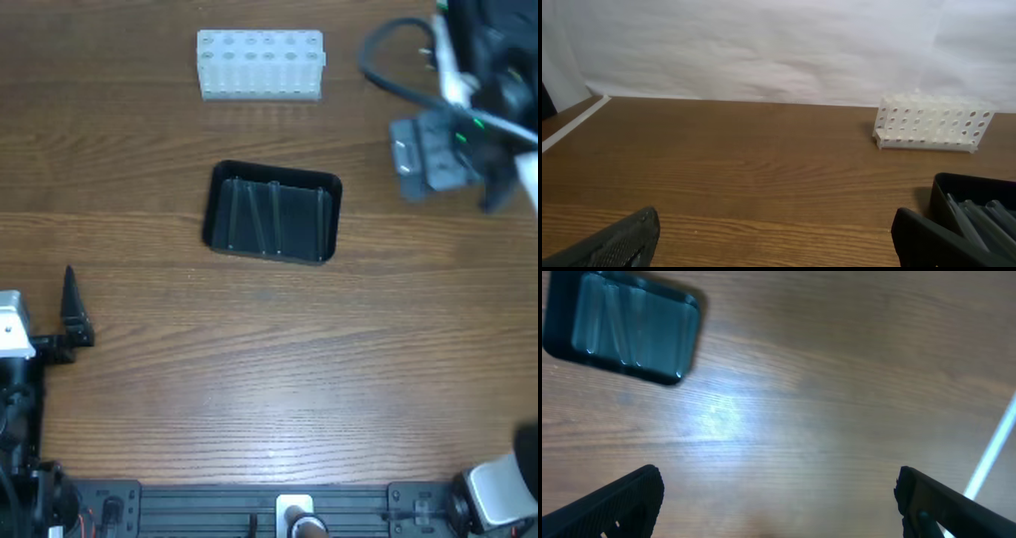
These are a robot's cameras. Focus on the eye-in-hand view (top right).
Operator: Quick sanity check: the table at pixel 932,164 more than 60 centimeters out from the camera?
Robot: nope
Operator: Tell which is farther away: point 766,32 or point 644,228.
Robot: point 766,32
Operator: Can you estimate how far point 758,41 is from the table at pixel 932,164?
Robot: 44.2 centimeters
